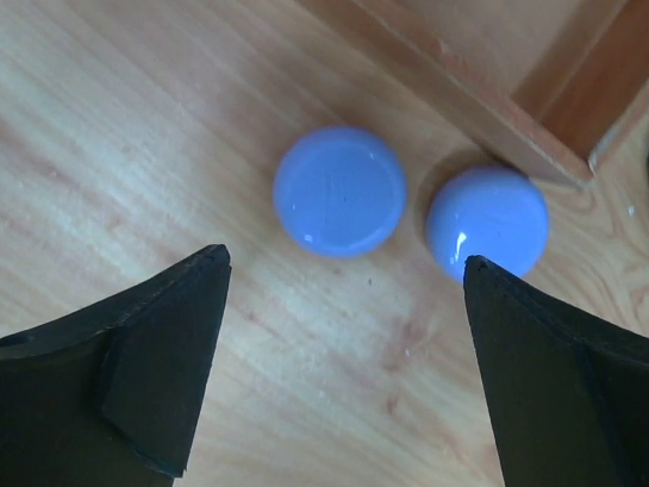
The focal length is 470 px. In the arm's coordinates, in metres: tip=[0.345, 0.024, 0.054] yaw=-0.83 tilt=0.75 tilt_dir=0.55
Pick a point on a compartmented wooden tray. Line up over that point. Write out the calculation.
Compartmented wooden tray: pixel (537, 29)
Where the gripper would land: (333, 246)
Error right in the picture ≈ 0.081 m
Error up in the picture ≈ 0.084 m
Picture right, in the arm's axes = (cos(yaw), sin(yaw)) = (cos(-0.83), sin(-0.83)) = (0.675, -0.738)
Picture up, in the arm's axes = (-sin(yaw), cos(yaw)) = (0.738, 0.675)
Move = error right × picture right + error up × picture up = 0.081 × (0.675, -0.738) + 0.084 × (0.738, 0.675) = (0.117, -0.003) m
Target = tip + move = (0.345, 0.024) + (0.117, -0.003) = (0.462, 0.021) m
Length of the move = √(0.117² + (-0.003)²) = 0.117 m
Lined up to begin with (within 0.02 m)? 0.117 ≥ 0.02, so no
